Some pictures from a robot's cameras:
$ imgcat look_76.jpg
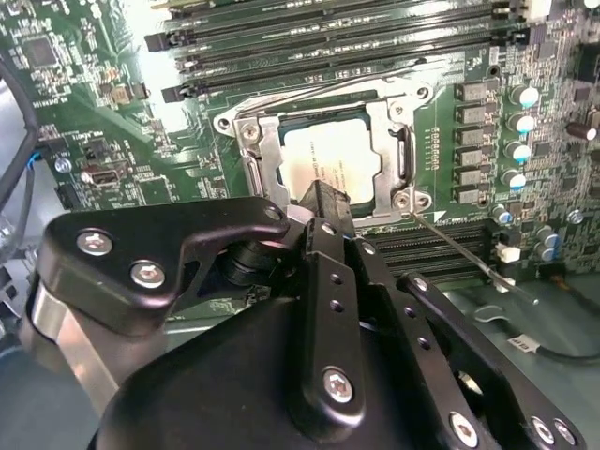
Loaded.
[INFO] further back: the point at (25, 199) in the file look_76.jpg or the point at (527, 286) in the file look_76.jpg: The point at (527, 286) in the file look_76.jpg.
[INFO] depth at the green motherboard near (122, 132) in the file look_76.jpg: 7 inches.
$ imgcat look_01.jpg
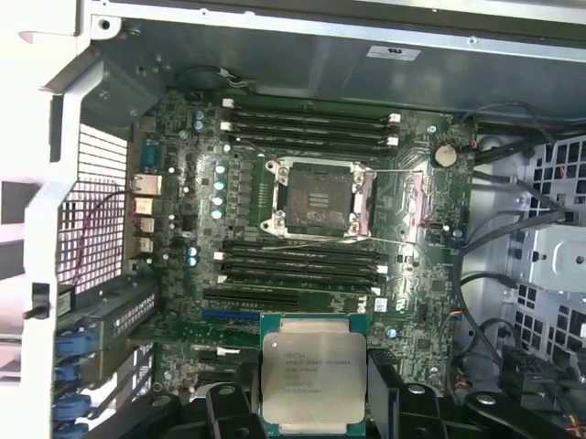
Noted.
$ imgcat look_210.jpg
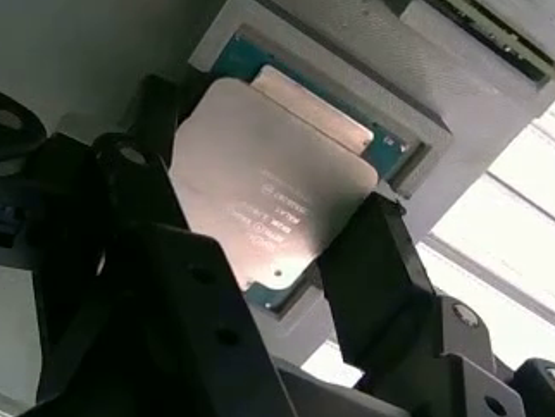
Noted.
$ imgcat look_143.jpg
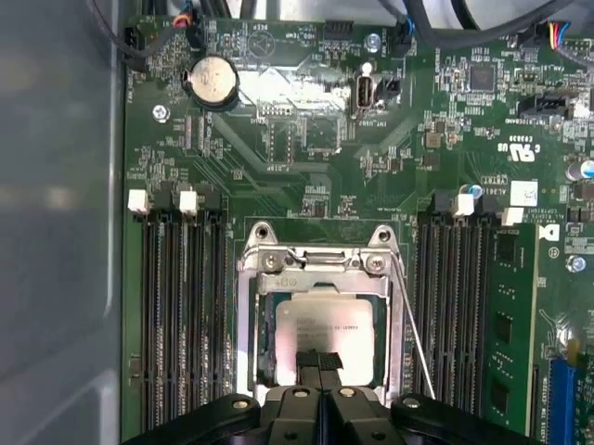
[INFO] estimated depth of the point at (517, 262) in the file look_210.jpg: 7 inches.
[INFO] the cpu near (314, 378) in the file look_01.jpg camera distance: 6 inches.
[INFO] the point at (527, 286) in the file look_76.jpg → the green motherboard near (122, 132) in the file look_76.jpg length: 10 inches.
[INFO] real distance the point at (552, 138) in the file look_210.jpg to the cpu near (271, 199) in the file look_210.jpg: 3 inches.
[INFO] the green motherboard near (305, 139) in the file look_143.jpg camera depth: 7 inches.
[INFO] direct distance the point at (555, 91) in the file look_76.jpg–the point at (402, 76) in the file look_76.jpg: 3 inches.
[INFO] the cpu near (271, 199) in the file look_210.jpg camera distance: 6 inches.
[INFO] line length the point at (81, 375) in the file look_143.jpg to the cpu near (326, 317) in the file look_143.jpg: 4 inches.
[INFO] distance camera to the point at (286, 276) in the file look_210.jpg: 6 inches.
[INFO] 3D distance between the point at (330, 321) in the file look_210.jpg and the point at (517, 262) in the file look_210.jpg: 2 inches.
